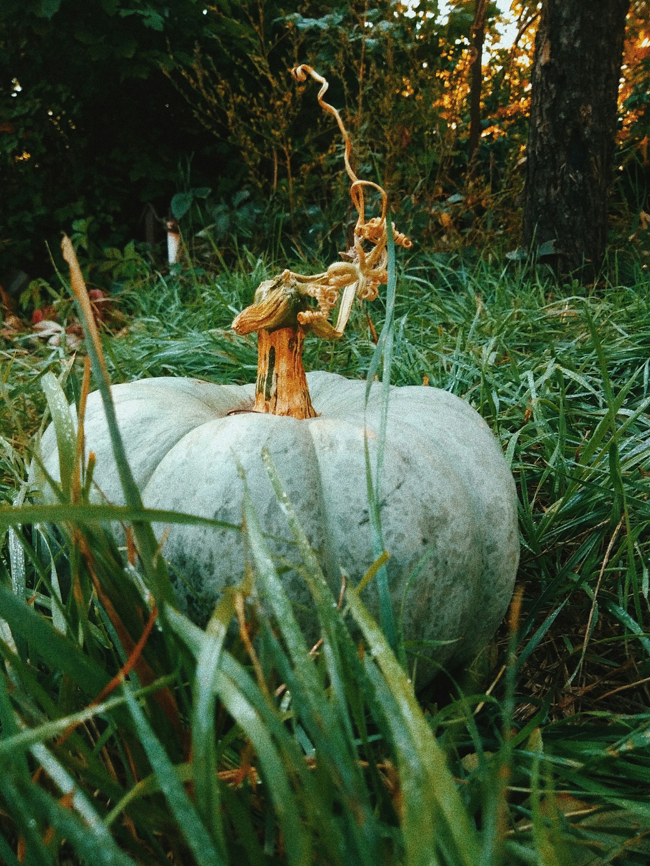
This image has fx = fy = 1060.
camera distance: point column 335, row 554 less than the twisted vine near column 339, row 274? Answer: Yes
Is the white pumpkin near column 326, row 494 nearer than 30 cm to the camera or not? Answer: No
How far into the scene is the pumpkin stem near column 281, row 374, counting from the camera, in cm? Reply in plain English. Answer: The camera is separated from the pumpkin stem near column 281, row 374 by 68 cm.
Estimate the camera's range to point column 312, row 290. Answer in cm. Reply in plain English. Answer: Point column 312, row 290 is at a depth of 67 cm.
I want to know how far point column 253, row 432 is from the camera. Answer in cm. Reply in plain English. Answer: Point column 253, row 432 lies at roughly 60 cm from the camera.
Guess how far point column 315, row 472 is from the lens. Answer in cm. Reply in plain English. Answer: From the viewpoint of this photo, point column 315, row 472 is 59 cm away.
